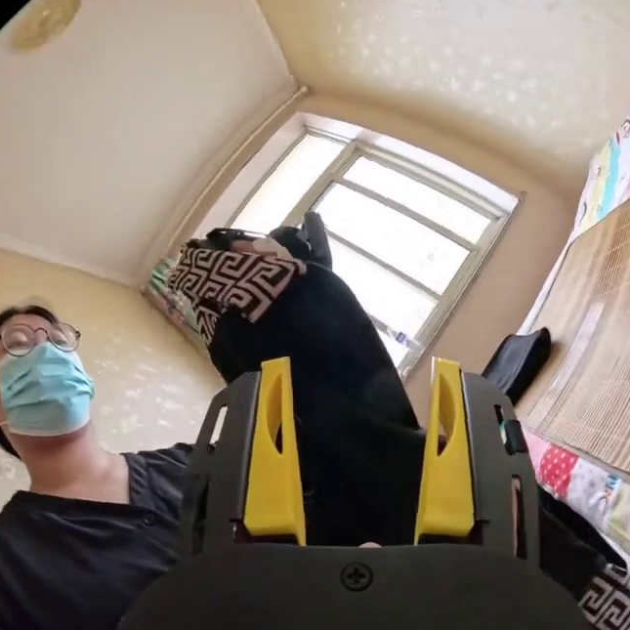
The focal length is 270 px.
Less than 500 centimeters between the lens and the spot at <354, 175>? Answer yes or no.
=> Yes.
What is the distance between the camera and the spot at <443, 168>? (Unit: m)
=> Roughly 1.847 meters from the viewpoint.
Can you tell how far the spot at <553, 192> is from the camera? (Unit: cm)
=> Close to 140.2 centimeters.
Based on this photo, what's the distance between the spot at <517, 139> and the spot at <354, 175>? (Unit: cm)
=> Best guess: 132.1 centimeters.
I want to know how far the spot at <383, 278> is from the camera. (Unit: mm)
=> It's roughly 1932 millimeters from the lens.
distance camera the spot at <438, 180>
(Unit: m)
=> 1.939 meters.
